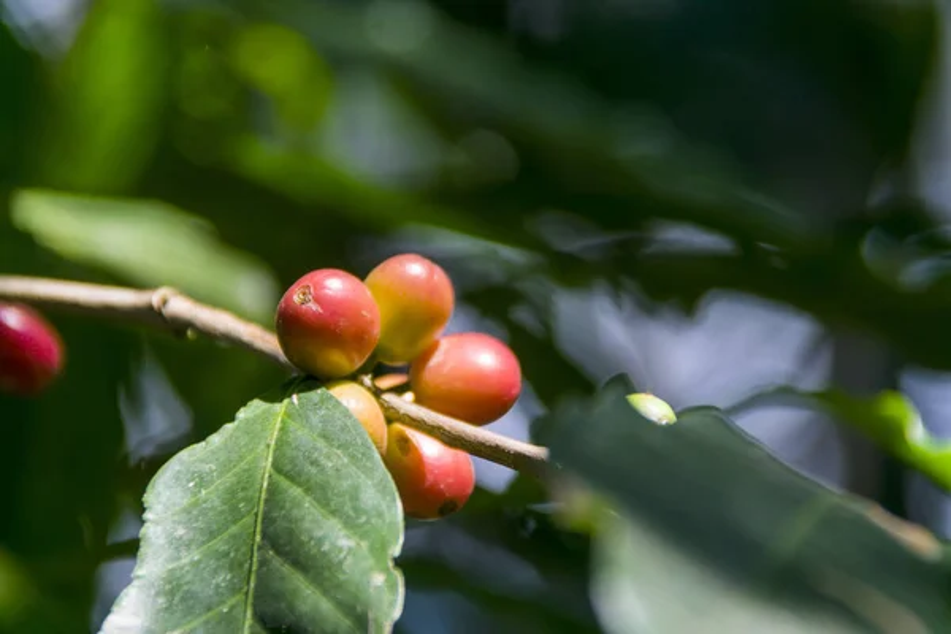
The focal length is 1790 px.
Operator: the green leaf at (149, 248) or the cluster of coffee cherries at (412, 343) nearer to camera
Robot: the cluster of coffee cherries
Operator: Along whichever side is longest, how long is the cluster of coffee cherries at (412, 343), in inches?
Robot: 1.3 in
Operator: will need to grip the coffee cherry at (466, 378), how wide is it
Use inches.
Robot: 0.6 in
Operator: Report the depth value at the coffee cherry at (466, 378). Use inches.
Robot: 9.1 in
